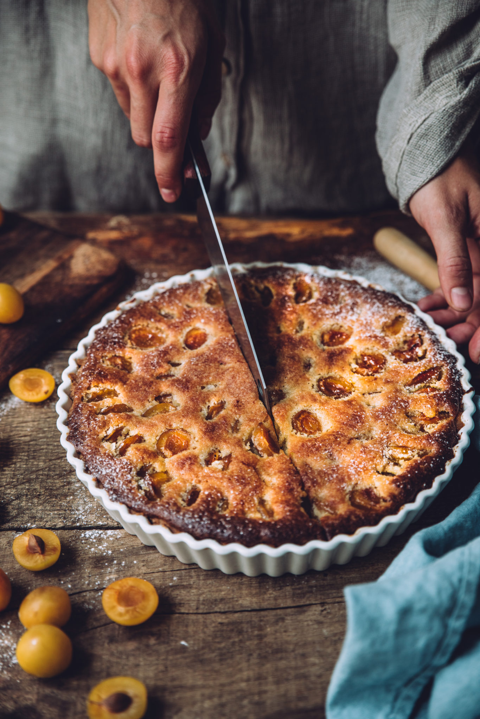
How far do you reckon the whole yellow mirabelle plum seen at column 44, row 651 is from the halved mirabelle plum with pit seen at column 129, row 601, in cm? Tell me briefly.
About 5.4 centimetres, straight-line.

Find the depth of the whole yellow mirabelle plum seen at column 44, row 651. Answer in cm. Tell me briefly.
The whole yellow mirabelle plum seen at column 44, row 651 sits about 39.7 centimetres away.

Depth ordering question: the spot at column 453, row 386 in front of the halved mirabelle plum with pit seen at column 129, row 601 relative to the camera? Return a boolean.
false

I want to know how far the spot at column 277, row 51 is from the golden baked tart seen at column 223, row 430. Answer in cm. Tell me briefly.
Looks like 38.5 centimetres.

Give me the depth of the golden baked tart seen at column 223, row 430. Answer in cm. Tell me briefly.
It's about 47.0 centimetres away.

